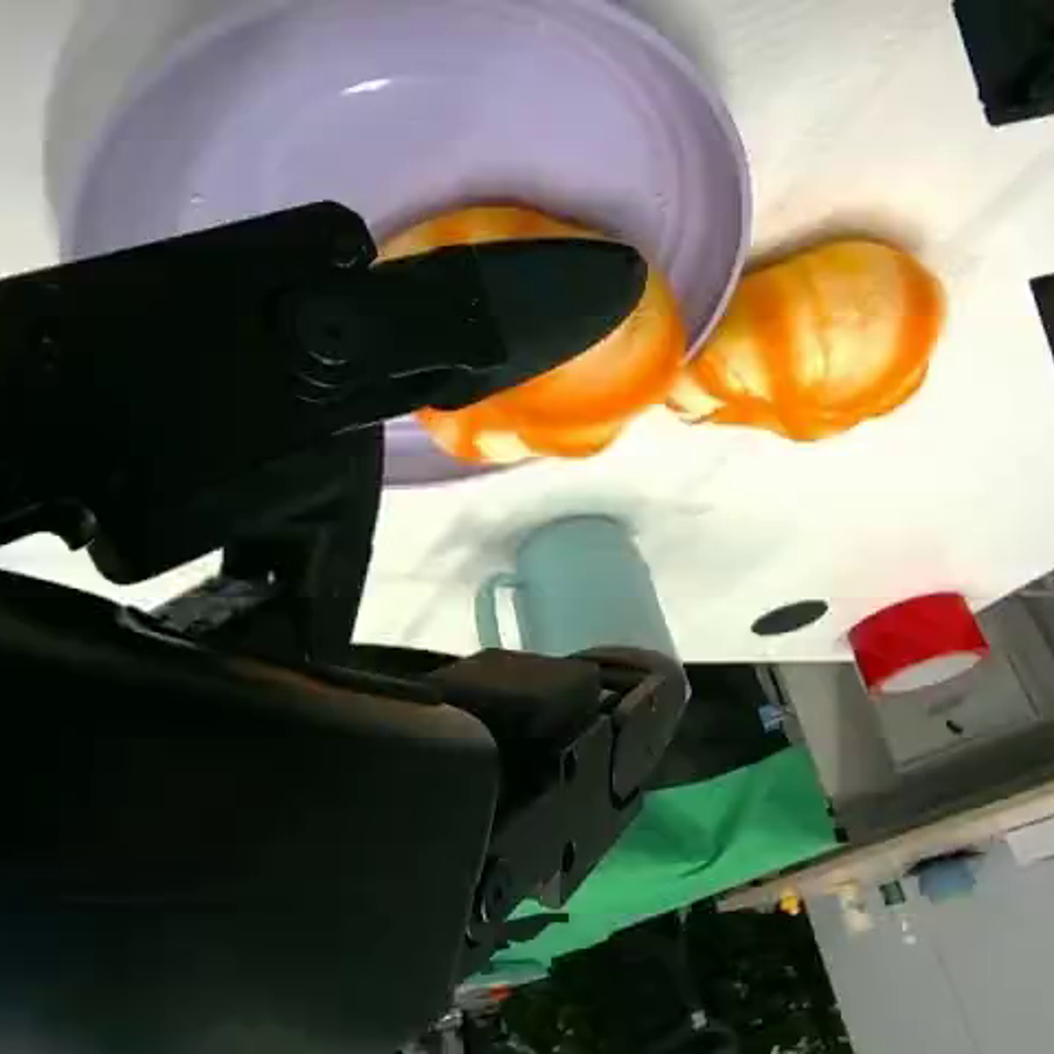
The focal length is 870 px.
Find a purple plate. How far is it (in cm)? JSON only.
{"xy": [409, 132], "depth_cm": 23.4}
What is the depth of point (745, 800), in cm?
105.1
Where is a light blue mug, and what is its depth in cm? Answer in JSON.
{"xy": [572, 604], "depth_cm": 41.7}
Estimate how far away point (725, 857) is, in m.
1.038
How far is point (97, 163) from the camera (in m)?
0.208
